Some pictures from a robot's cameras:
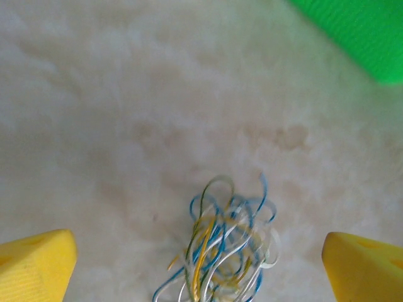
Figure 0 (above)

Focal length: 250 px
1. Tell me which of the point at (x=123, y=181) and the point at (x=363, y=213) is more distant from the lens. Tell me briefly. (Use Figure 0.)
Looks like the point at (x=363, y=213).
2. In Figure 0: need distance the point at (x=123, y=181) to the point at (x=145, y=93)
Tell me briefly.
About 71 mm, straight-line.
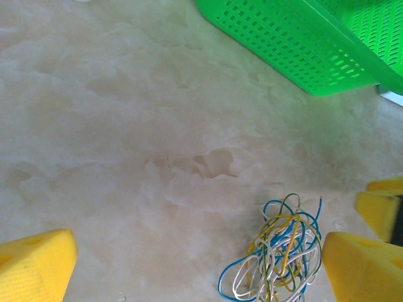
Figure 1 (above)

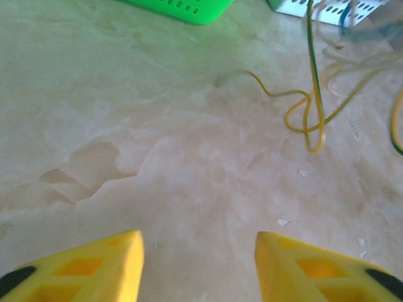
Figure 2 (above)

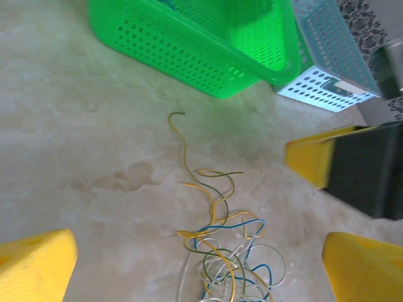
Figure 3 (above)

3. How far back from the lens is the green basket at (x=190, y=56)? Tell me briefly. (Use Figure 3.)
I'd say 258 mm.
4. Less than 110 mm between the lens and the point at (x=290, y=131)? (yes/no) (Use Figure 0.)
no
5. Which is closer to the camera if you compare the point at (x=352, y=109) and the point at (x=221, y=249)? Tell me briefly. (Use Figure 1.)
The point at (x=221, y=249) sits closer.
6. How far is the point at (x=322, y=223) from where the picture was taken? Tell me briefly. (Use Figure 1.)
261 mm, roughly.
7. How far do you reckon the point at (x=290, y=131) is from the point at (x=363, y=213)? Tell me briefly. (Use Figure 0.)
The distance is about 128 mm.
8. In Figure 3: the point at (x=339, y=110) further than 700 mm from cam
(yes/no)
no
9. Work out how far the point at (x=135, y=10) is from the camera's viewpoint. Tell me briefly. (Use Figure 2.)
It's 194 mm away.
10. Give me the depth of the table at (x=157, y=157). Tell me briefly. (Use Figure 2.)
Estimated at 148 mm.
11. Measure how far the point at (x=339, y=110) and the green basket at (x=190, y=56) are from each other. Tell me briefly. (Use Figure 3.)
Straight line: 386 mm.
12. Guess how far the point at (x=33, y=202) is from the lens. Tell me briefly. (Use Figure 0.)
Looks like 160 mm.
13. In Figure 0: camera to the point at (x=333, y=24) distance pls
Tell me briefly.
Estimated at 262 mm.
